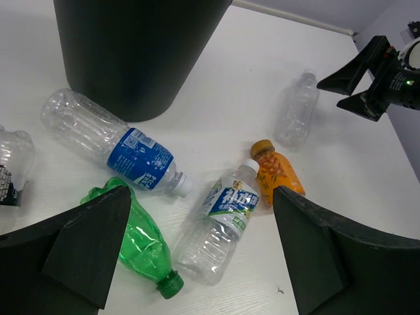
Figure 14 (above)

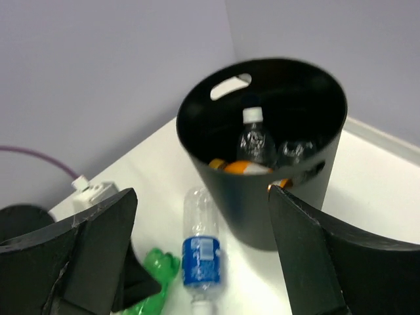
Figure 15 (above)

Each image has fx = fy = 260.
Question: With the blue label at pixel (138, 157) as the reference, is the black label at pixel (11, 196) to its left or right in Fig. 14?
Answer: Left.

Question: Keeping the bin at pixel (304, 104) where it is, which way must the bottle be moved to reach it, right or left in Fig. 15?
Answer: Right.

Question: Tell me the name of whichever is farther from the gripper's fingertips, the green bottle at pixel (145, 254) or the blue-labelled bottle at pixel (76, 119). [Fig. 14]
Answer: The blue-labelled bottle.

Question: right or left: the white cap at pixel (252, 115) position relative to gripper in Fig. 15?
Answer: Right.

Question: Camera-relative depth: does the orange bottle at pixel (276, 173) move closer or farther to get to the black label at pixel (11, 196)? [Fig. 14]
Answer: Closer.

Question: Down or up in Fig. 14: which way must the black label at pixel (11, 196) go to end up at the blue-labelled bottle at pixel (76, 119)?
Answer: Up.

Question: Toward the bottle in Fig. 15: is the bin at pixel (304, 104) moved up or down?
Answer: Down.

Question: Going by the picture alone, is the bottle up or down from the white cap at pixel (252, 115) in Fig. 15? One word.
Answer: Down.

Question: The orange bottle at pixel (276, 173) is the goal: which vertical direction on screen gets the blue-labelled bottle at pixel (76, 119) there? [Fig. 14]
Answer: Down.

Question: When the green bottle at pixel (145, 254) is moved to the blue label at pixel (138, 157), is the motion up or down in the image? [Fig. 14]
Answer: Up.

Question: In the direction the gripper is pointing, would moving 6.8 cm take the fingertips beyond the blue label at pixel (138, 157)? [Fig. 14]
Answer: No.

